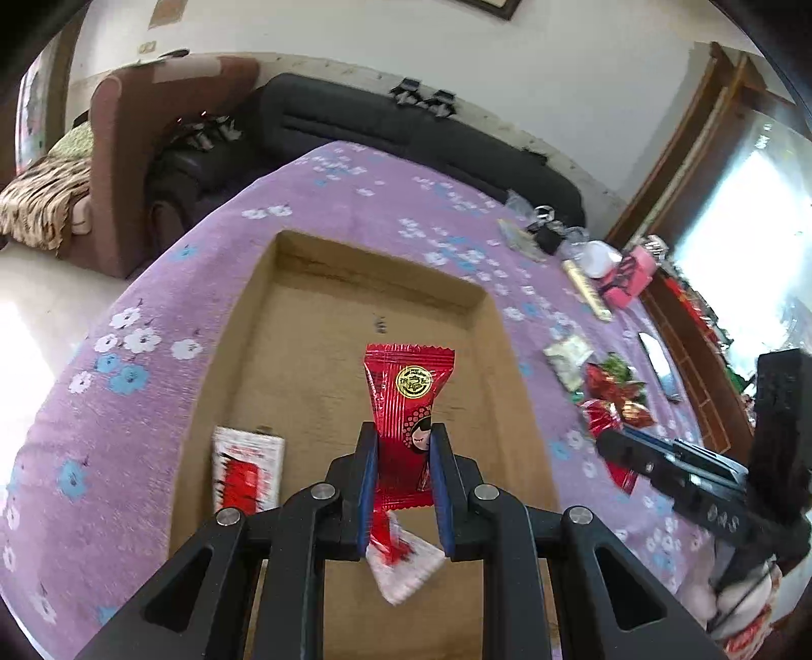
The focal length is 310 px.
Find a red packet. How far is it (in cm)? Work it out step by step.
Pixel: (404, 374)
Endpoints: (409, 344), (409, 507)
Apparent span = 507 − 344 = 163 px
Actual span ≈ 6.3 cm
Depth = focal length × actual span ÷ apparent span = 310 × 6.3 ÷ 163 = 12.0 cm
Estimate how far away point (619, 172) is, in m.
1.346
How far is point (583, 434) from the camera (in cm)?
27.4
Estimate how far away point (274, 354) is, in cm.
20.0
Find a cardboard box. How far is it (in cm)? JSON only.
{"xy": [285, 369], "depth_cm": 19.7}
